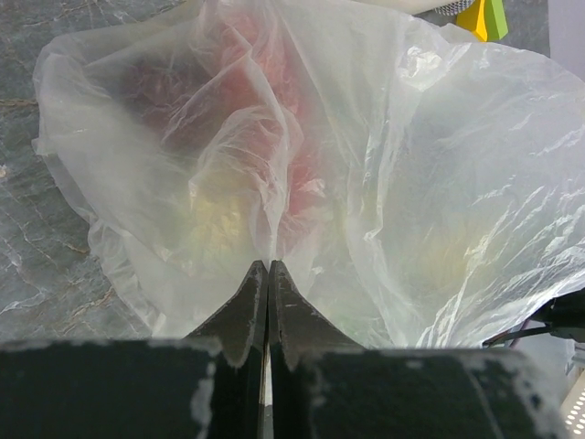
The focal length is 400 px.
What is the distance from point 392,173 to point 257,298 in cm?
11.4

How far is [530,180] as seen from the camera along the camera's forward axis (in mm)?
193

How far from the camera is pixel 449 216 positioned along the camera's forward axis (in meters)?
0.189

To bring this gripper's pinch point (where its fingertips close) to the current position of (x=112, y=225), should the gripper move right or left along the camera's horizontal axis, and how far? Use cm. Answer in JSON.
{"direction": "left", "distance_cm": 8.7}

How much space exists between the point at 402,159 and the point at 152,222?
0.131 meters

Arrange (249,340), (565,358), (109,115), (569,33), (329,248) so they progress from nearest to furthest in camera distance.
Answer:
(249,340), (329,248), (109,115), (569,33), (565,358)

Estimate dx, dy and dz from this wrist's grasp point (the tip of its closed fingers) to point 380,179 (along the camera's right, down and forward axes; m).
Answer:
(0.051, -0.038, 0.044)

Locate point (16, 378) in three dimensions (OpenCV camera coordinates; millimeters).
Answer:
(-22, 13, 31)

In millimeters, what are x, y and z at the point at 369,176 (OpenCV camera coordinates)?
(37, -20, 193)

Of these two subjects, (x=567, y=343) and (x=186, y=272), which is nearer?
(x=186, y=272)

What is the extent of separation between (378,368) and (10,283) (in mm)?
212

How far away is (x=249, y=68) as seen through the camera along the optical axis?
207 mm

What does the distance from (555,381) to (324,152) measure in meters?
0.721

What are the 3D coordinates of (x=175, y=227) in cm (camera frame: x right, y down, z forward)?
(-6.0, 0.4, 20.2)

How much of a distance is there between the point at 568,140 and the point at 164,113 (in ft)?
0.678

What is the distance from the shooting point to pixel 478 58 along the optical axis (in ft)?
0.664

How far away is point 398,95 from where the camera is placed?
196 mm

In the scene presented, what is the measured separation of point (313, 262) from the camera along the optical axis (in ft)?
0.596

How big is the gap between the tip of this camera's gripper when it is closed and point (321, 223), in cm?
4.9

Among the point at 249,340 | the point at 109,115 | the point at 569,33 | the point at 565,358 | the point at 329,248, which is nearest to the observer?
the point at 249,340

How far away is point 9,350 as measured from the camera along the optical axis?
3.2cm

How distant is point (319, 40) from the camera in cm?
20.1

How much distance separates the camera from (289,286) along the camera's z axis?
11.7cm

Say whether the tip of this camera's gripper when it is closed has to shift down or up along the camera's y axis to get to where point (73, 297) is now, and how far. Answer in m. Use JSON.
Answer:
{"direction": "down", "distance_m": 0.023}

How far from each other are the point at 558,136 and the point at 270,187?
0.466ft

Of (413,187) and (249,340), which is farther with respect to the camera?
(413,187)

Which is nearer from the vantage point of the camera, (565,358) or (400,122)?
(400,122)
